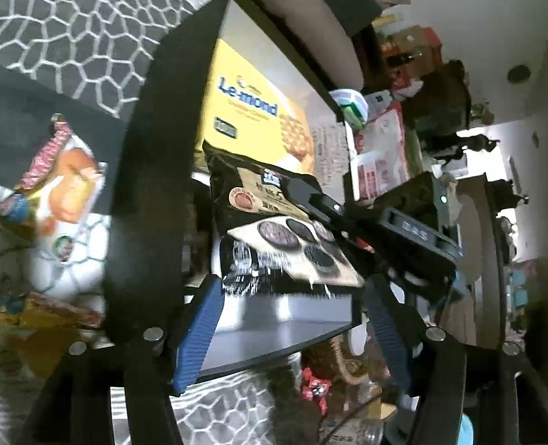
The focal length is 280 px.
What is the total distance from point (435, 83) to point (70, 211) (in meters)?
2.567

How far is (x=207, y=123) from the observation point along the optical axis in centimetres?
23.7

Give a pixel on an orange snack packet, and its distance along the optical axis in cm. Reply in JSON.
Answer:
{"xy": [58, 189], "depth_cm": 14.0}

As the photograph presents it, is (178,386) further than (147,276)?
No

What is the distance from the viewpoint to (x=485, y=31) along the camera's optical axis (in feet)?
4.319

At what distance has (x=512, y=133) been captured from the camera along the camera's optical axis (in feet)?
7.792

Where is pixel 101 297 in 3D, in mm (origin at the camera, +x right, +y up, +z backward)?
(-141, -62, -189)

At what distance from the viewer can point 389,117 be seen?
0.496 m

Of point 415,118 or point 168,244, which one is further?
point 415,118

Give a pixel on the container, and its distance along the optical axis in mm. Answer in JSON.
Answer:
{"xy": [148, 171], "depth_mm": 176}

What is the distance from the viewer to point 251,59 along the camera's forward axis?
0.981 feet

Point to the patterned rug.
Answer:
(40,5)

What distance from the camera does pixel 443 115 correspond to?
2023 mm

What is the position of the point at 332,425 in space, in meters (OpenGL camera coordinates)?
(0.110, -0.417, -0.445)

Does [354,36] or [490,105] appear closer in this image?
[354,36]

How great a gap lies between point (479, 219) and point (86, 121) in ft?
6.572

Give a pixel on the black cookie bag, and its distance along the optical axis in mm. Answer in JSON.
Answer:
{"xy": [278, 229], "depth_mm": 160}

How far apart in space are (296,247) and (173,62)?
7.61 inches

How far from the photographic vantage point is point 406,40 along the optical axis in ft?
5.031

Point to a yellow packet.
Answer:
[40, 323]

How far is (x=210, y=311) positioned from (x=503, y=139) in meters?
3.877

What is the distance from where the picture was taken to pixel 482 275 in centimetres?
140.8
